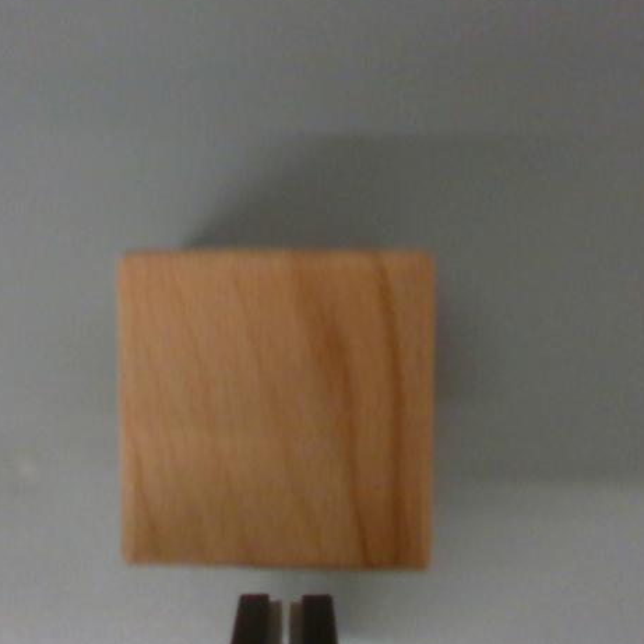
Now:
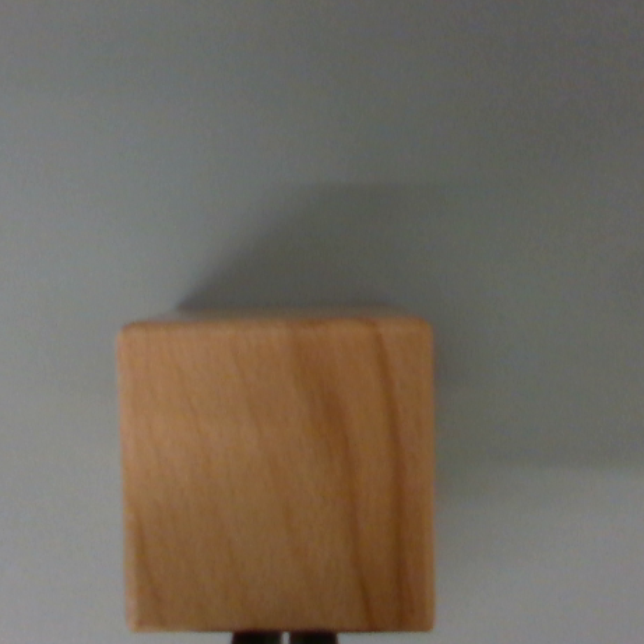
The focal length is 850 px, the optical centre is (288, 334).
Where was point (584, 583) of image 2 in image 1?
[579, 198]
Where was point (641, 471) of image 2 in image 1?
[640, 76]
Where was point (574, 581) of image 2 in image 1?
[569, 196]
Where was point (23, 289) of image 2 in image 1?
out of view
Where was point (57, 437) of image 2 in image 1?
[33, 47]
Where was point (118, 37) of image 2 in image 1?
out of view
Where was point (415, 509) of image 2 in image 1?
moved
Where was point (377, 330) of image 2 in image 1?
moved
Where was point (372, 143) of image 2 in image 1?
out of view
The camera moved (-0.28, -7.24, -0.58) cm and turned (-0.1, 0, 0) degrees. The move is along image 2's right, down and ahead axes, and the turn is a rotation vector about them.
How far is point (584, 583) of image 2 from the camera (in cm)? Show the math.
Match in image 1: (579, 198)
Lens distortion: small
Corrected for the turn = (579, 198) rotated by (0.1, 0, 0) degrees = (579, 196)
Parallax in y = 196 - 583 = -387 px
Pixels from centre = 196 - 334 = -138 px
Depth = (focal length * move down - pixels from centre * move ahead) / parallax = (850 * (-7.24) - (-138) * (-0.58)) / (-387) = (-6154 - 80.04) / (-387) = -6234.04 / (-387) = 16.1 cm
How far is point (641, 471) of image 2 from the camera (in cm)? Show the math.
Match in image 1: (640, 76)
Lens distortion: small
Corrected for the turn = (640, 76) rotated by (0.1, 0, 0) degrees = (640, 74)
Parallax in y = 74 - 471 = -397 px
Pixels from centre = 74 - 334 = -260 px
Depth = (focal length * move down - pixels from centre * move ahead) / parallax = (850 * (-7.24) - (-260) * (-0.58)) / (-397) = (-6154 - 150.8) / (-397) = -6304.8 / (-397) = 15.9 cm
